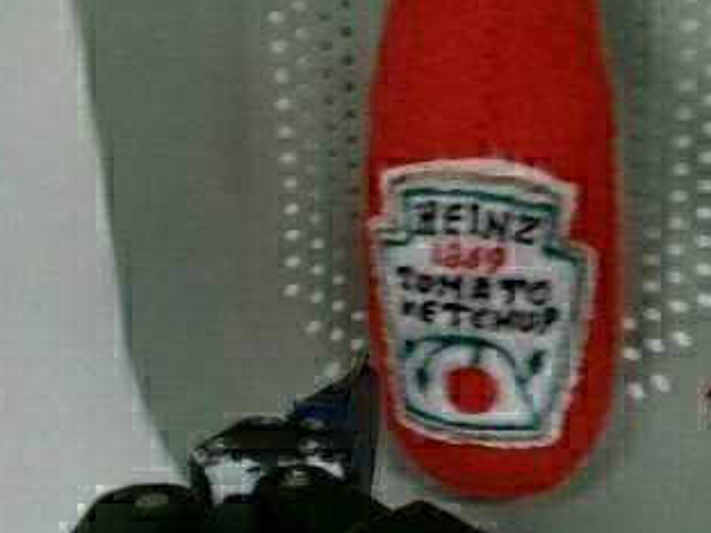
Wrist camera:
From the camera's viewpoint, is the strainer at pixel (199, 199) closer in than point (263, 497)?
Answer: Nope.
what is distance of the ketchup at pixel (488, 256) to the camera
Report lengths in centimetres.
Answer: 15.0 centimetres.
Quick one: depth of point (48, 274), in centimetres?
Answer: 19.1 centimetres.
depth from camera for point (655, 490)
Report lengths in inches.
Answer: 7.1 inches.
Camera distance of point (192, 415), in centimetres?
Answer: 19.0 centimetres.
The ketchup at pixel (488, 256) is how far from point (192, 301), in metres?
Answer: 0.083 metres.
